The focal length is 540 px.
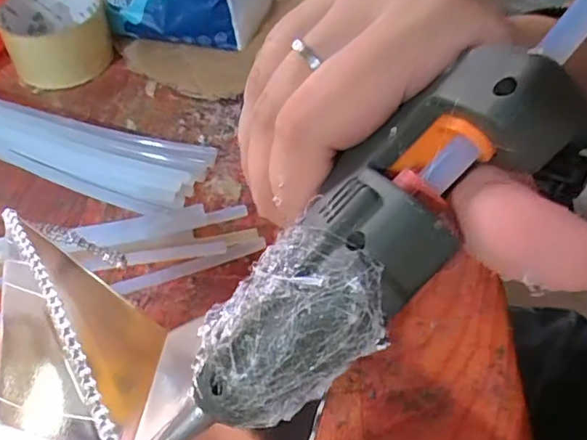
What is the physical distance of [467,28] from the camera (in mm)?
140

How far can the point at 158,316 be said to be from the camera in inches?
11.53

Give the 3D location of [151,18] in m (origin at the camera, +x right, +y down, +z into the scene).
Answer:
(-0.110, -0.155, 0.417)

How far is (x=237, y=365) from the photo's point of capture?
126 mm

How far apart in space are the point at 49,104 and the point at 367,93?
0.339 metres

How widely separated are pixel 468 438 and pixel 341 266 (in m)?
0.180

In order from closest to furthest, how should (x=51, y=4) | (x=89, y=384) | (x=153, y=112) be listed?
(x=89, y=384) → (x=153, y=112) → (x=51, y=4)

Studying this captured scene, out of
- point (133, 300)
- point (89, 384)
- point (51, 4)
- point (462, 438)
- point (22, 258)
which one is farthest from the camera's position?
point (51, 4)

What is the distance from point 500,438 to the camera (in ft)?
0.846

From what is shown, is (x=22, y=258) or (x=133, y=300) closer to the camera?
(x=22, y=258)

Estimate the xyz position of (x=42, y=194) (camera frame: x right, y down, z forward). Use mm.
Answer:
(-164, -17, 343)

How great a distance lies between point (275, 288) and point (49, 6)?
16.23 inches

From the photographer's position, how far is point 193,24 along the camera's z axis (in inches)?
16.36

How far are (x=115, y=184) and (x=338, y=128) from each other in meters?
0.229

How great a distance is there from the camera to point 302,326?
121mm

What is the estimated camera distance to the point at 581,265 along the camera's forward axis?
4.51 inches

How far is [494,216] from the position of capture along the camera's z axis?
4.90 inches

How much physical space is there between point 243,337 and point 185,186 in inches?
8.60

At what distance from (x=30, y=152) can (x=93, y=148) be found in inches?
1.77

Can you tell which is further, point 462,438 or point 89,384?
point 462,438

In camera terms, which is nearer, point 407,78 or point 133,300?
point 407,78

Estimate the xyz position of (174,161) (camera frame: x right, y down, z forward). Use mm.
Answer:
(-76, -37, 344)

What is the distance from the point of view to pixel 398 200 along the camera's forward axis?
12.2 cm
